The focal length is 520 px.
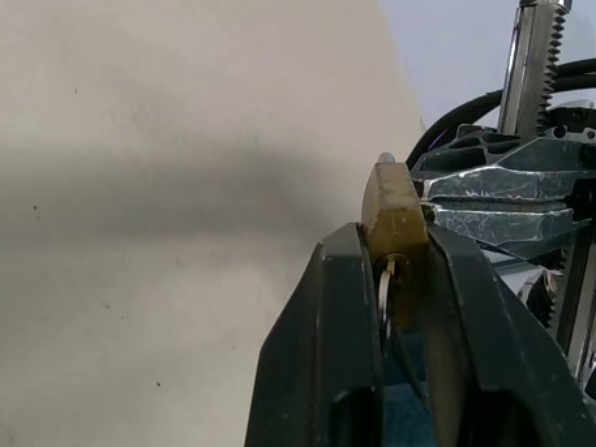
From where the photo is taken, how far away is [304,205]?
0.303m

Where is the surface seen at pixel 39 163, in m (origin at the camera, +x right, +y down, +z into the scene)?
(-0.079, -0.019, 0.164)

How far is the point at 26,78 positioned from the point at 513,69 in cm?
15.2

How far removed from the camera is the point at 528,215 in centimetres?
12.8

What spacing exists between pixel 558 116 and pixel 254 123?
0.160 m

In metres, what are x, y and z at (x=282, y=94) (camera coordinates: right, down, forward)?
(-0.009, -0.078, 0.310)

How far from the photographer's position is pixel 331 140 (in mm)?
358

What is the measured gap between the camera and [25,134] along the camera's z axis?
16.2 centimetres

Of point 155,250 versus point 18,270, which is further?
point 155,250

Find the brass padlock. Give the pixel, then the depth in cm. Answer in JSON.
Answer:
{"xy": [393, 213], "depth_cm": 8.9}

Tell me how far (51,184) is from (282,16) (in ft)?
0.733

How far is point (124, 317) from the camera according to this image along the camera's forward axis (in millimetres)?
178

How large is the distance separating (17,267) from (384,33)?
1.619ft

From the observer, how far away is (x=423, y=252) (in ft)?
0.290

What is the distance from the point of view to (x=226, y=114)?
10.02 inches

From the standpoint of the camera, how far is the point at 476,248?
8.3 centimetres

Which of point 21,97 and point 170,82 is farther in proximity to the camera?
point 170,82

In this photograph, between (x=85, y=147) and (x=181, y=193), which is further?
(x=181, y=193)
